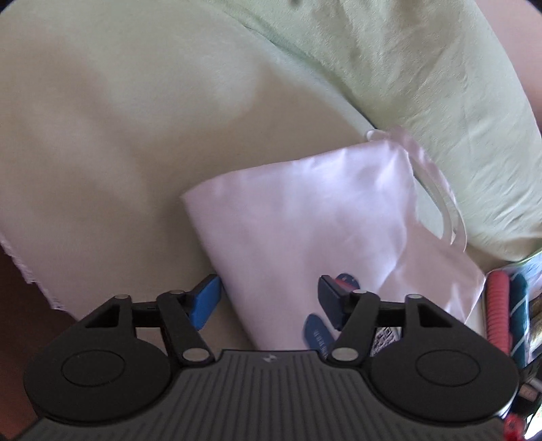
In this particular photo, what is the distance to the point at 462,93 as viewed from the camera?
36.7 cm

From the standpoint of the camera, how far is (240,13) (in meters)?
0.343

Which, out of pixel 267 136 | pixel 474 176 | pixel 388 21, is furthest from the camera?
pixel 474 176

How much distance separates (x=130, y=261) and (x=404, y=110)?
1.772 feet

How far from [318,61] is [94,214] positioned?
0.456m

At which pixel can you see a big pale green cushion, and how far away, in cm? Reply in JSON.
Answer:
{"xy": [423, 68], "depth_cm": 36.2}

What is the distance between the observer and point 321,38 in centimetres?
36.9

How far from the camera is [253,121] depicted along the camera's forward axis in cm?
24.2

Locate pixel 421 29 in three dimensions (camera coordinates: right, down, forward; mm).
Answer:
(279, -357, 305)

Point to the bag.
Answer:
(305, 231)

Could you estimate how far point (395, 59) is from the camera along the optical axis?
368 millimetres

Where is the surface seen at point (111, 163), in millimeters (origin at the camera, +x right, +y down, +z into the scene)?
(-104, -38, 138)

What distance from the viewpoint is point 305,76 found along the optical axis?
39.8 cm

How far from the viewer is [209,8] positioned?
0.318 metres

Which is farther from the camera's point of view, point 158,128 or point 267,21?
point 267,21

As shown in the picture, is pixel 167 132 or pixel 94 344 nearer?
pixel 94 344

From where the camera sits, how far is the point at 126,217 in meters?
0.136

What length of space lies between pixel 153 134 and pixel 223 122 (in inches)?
2.79

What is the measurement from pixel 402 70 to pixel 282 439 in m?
0.542
